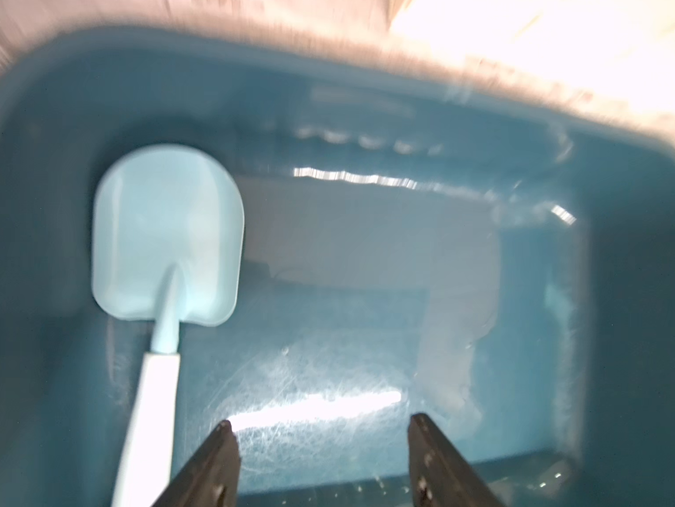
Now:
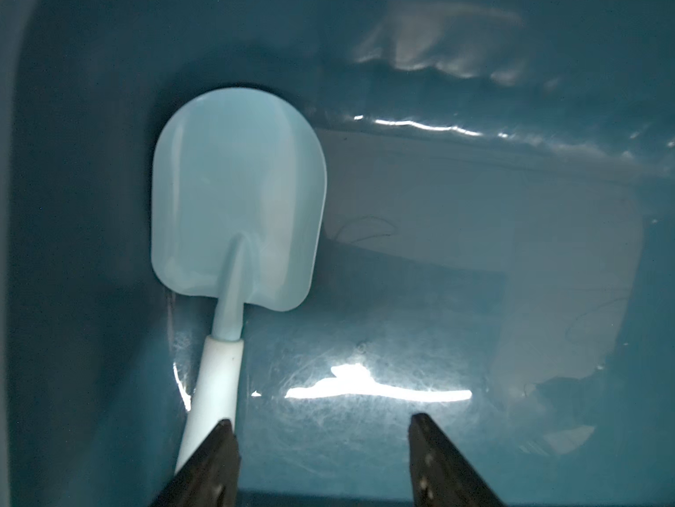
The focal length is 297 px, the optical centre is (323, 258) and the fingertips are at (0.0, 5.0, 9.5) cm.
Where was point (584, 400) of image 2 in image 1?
[475, 383]
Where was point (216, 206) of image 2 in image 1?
[152, 241]
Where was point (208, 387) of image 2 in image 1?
[147, 398]
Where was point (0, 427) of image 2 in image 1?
out of view
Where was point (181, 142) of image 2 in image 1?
[120, 188]
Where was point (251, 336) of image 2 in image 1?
[187, 351]
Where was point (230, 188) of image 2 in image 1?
[164, 225]
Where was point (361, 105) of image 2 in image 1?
[271, 159]
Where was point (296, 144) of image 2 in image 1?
[218, 187]
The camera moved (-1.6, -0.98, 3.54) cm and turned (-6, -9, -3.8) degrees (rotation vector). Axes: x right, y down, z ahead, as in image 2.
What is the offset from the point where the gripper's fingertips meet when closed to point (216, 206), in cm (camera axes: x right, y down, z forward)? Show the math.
Same point in image 1: (152, 241)
Lens distortion: small
Without the rotation = (152, 241) rotated by (6, 9, 3.8) degrees = (210, 203)
Disparity in x = 210 - 216 = -6 px, too small to triangulate
Depth by eye ~ 12.8 cm
Right of the camera = (x - centre x) * depth / focal length = (216 - 323) * 12.8 / 297 = -4.6 cm
Down from the camera = (y - centre y) * depth / focal length = (206 - 258) * 12.8 / 297 = -2.2 cm
From the fingertips = (right, down, depth) - fingertips = (-4.6, -2.2, 12.8) - (0.0, 5.0, 9.5) = (-4.6, -7.2, 3.3) cm
Between the fingers? no
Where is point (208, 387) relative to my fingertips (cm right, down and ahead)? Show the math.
Same point in image 1: (147, 398)
Lens distortion: small
Without the rotation = (147, 398) rotated by (6, 9, 3.8) degrees = (204, 344)
Disparity in y = 344 - 387 = -43 px
Pixels from centre = 344 - 258 = 86 px
Depth = (focal length * move down - pixels from centre * move ahead) / disparity = (297 * (-0.98) - 86 * 3.54) / (-43) = (-291.06 - 304.44) / (-43) = -595.5 / (-43) = 13.8 cm
Right of the camera ~ -5.4 cm
Down from the camera ~ 5.6 cm
From the fingertips = (right, down, depth) - fingertips = (-5.4, 5.6, 13.8) - (0.0, 5.0, 9.5) = (-5.4, 0.6, 4.3) cm
Between the fingers? no
